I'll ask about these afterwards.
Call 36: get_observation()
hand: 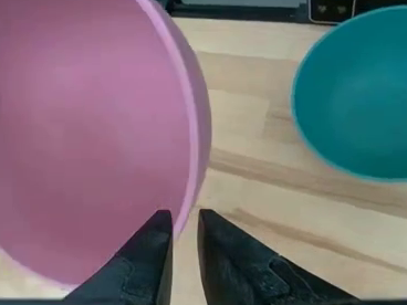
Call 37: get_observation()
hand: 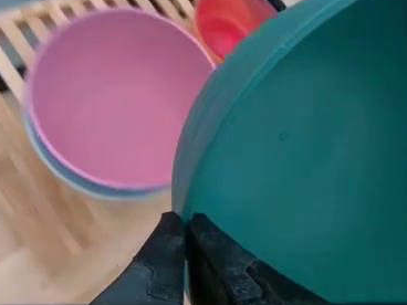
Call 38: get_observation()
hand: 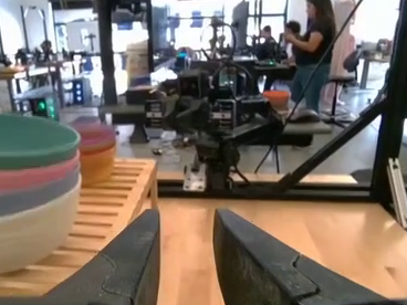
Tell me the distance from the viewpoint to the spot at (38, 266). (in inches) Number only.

11.9

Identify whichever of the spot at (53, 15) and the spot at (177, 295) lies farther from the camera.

spot at (53, 15)

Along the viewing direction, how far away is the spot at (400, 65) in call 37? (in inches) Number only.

6.2

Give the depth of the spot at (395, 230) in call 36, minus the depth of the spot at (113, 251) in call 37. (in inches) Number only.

-5.6

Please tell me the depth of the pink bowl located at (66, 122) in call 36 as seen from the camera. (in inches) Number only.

7.7

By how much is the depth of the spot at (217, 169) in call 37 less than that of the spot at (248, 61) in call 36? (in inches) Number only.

11.5

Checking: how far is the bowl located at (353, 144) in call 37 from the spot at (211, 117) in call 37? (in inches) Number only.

3.8

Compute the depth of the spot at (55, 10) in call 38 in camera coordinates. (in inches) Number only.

207.3

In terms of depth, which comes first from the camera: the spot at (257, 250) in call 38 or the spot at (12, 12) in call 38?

spot at (257, 250) in call 38

